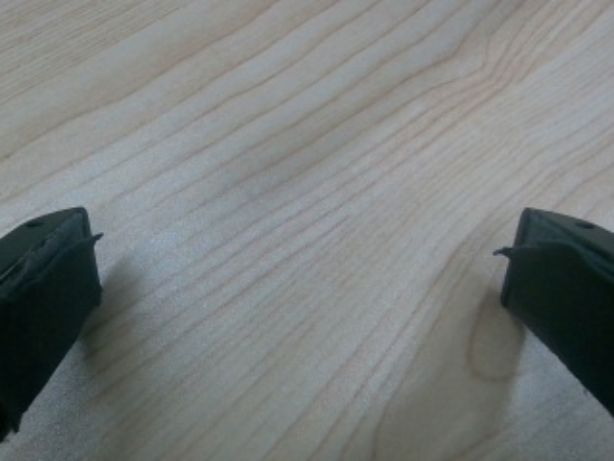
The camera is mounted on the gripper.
> is pixel (141, 350) nearer to camera compared to pixel (384, 85)
Yes or no?
Yes.
> is pixel (327, 100) nearer to camera compared to pixel (108, 429)
Yes or no?
No.
> Estimate how far pixel (327, 100) lies from pixel (108, 429) in the physical scene.
10.0 centimetres.
> At what distance from the camera does pixel (18, 81) appear?
11.3 centimetres.
> Could you estimate how far pixel (154, 333) is from the camera?
9.3 centimetres.
> what depth is pixel (284, 346) at
9.6 centimetres.
